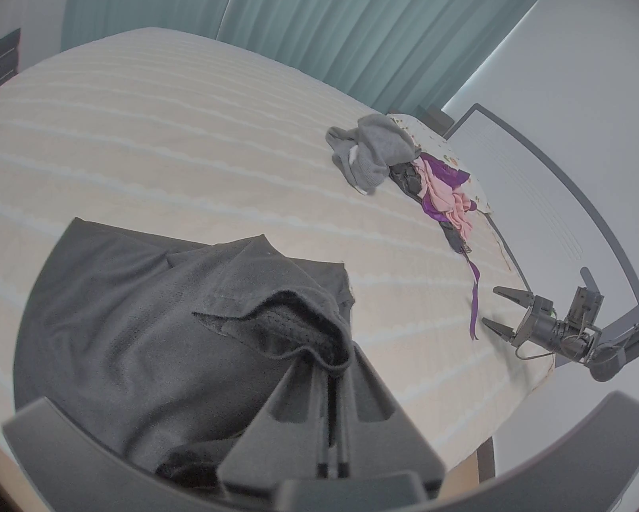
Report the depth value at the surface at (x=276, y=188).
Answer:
28 cm.
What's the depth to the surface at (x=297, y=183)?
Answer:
31 cm.
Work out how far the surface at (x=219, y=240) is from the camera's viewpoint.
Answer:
21 cm.
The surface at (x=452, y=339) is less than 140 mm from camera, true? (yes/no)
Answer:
No.
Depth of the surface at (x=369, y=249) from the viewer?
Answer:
31 cm.
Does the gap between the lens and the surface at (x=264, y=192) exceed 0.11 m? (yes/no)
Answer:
Yes.
